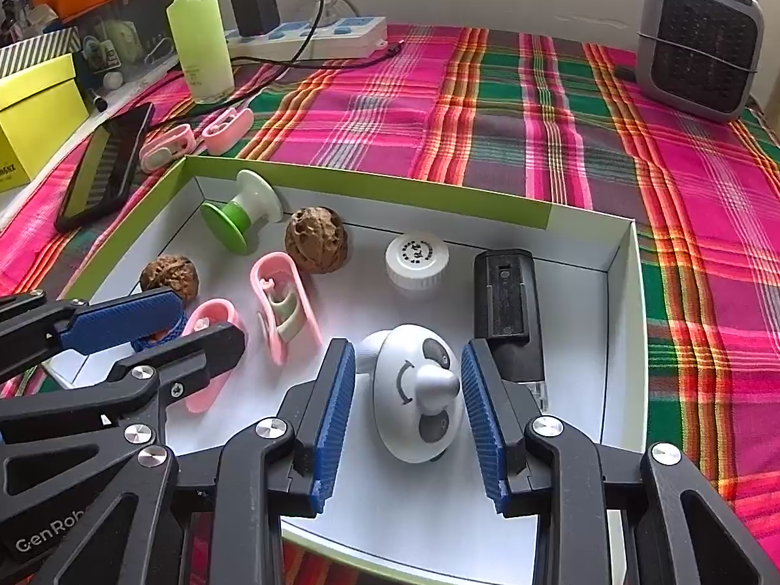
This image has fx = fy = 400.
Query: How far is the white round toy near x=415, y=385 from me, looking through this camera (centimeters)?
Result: Its depth is about 11.4 cm.
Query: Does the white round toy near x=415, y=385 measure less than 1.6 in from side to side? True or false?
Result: True
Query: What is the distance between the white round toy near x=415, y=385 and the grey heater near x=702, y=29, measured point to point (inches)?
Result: That's roughly 14.0 in.
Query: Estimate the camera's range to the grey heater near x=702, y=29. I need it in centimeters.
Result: Somewhere near 22.9 cm.
